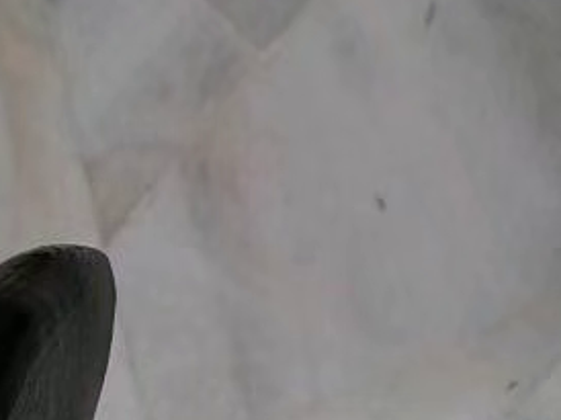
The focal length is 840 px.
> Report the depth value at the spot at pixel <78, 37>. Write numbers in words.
seven hundred thirty-one millimetres
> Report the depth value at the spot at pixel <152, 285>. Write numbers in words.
seven hundred sixteen millimetres
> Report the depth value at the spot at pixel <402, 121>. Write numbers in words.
six hundred thirty-seven millimetres
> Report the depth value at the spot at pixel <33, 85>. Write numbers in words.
seven hundred fifty millimetres
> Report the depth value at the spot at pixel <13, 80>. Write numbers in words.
seven hundred fifty-nine millimetres
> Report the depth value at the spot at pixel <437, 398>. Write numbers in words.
six hundred thirty-nine millimetres
